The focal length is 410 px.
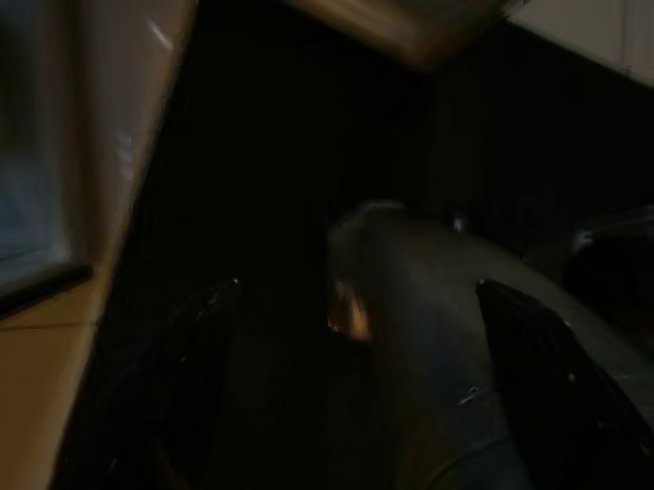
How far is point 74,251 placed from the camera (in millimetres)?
562

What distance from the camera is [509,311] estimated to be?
0.302 ft

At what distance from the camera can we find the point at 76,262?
56.3cm

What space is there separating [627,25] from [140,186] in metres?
0.79

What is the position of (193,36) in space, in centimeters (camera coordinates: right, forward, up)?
(-18.8, 56.6, 29.6)

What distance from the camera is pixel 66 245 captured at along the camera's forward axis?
56.0 centimetres

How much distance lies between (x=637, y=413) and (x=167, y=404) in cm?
7.7

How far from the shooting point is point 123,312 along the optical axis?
59.6 cm

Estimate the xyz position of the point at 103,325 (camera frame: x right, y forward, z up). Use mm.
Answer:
(-329, 594, -115)

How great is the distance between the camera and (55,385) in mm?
583

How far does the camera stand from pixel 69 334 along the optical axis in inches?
22.78

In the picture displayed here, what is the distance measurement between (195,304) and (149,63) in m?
0.59

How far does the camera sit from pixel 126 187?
57.9cm

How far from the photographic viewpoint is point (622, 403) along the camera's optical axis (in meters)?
0.07

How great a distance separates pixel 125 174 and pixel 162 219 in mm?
84

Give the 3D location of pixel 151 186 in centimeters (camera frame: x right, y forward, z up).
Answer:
(-25.2, 58.1, 8.7)
